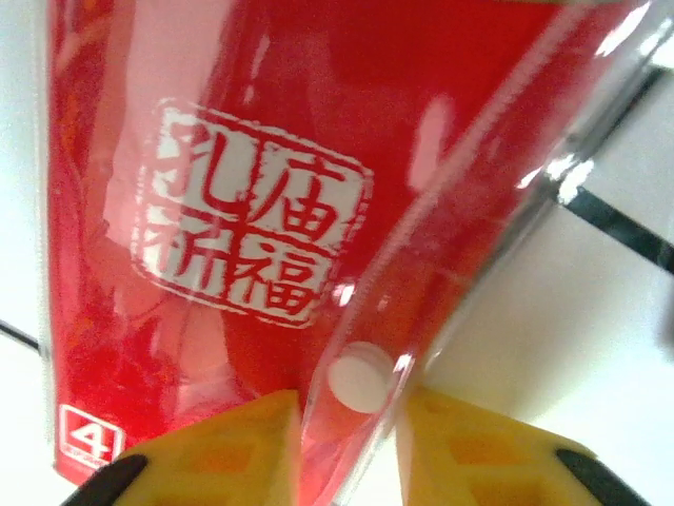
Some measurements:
Find out if the red packet at [211, 210] is farther than 6.7 in from the camera
Answer yes or no.
=> No
For this image, determine the depth of the spot at [394, 300]. Use inches. A rough figure will do. Tell me briefly.
=> Close to 3 in.
From this vantage point, how far off is the spot at [640, 438], in inches? A rough figure will do. Tell me briefly.
=> 3 in, roughly.
How much distance separates the camera from the spot at [130, 143], in inches? A rough figure will do. Tell me briefly.
=> It's about 3 in away.
Now find how far the red packet at [211, 210] is from the spot at [358, 221]. Use inches. A rough figure will do. Tell me briefly.
=> Somewhere around 1 in.
Which of the spot at [394, 452] and the spot at [194, 188] is at the front, depth-wise? Tell me briefly.
=> The spot at [194, 188] is nearer.
